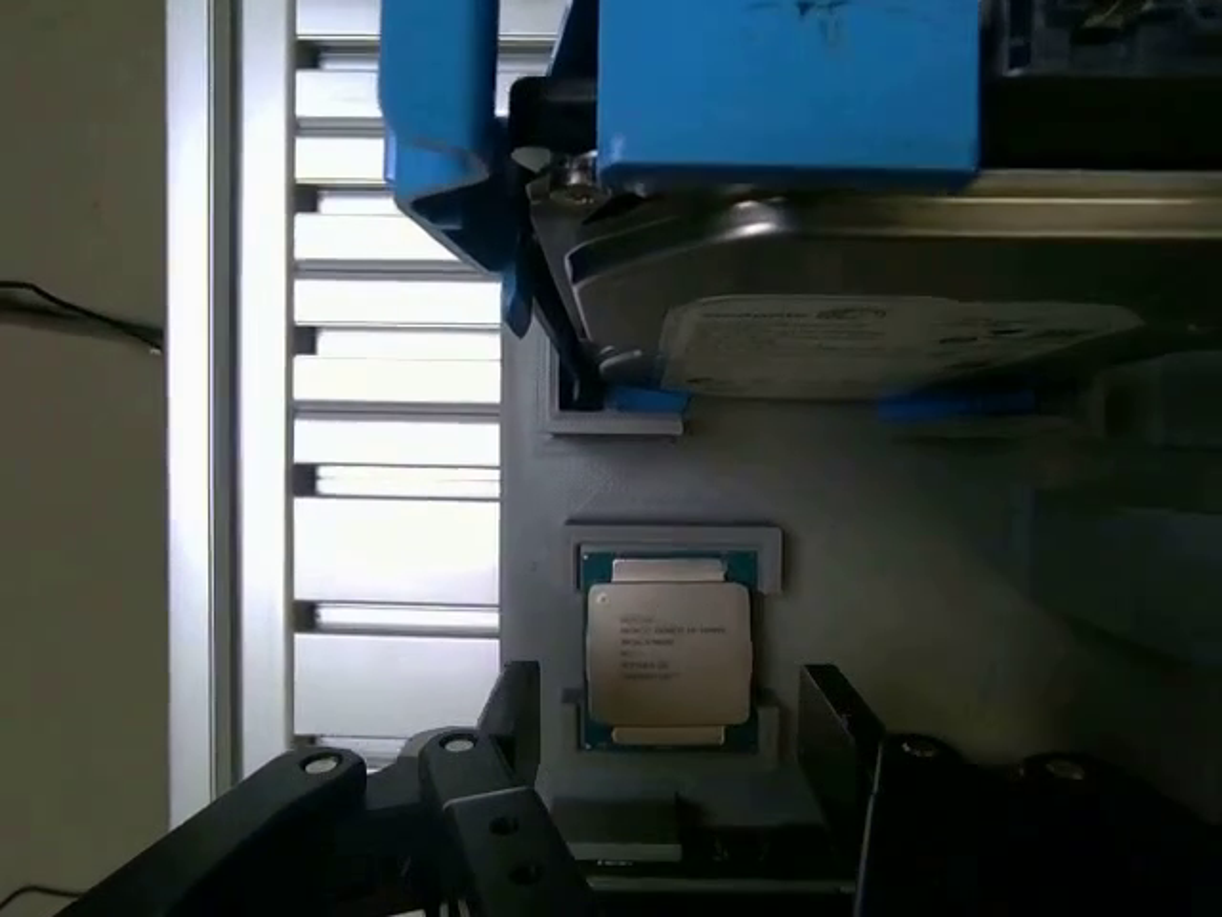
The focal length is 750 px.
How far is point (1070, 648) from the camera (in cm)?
20.1
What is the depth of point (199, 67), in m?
0.207
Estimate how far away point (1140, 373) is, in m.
0.197
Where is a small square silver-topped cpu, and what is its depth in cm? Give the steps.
Pixel: (669, 644)
Opposite edges: (587, 654), (751, 654)
Size in the image = 751 − 587 = 164 px
Actual size ≈ 4.2 cm
Distance from the camera = focal length × actual size / size in the image = 750 × 4.2 / 164 = 19.2 cm
